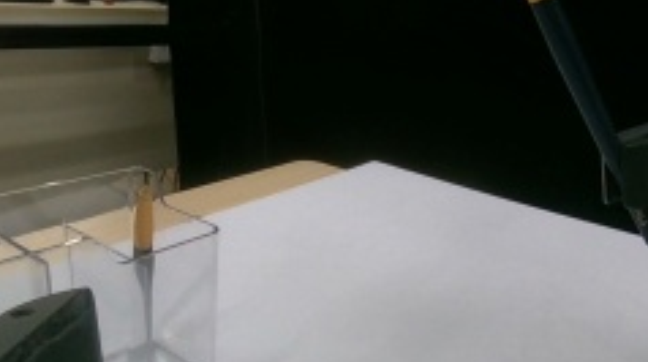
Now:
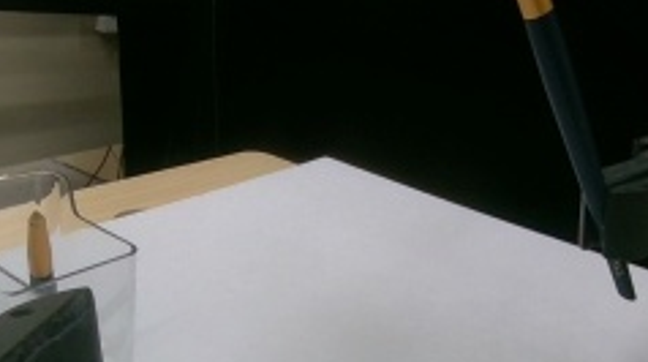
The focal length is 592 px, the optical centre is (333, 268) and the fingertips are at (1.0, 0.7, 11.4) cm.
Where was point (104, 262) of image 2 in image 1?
[192, 239]
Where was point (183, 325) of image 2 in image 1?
[255, 308]
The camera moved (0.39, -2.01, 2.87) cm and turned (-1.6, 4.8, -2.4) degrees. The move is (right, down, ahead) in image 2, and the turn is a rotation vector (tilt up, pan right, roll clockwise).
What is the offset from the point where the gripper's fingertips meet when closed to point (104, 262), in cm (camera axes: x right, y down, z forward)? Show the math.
Same point in image 1: (192, 239)
Lens distortion: small
Without the rotation = (192, 239) rotated by (1.6, -4.8, 2.4) degrees = (140, 214)
Shift in y = 214 - 262 = -48 px
Pixels from centre = 214 - 268 = -54 px
Depth = (focal length · move down - pixels from centre · move ahead) / shift = (592 · (-2.01) - (-54) · 2.87) / (-48) = (-1189.92 - (-154.98)) / (-48) = -1034.94 / (-48) = 21.6 cm
Right of the camera = (x - centre x) · depth / focal length = (104 - 333) · 21.6 / 592 = -8.4 cm
Down from the camera = (y - centre y) · depth / focal length = (262 - 268) · 21.6 / 592 = -0.2 cm
Offset = (right, down, depth) - fingertips = (-8.4, -0.2, 21.6) - (1.0, 0.7, 11.4) = (-9.4, -0.9, 10.2) cm
Between the fingers? no
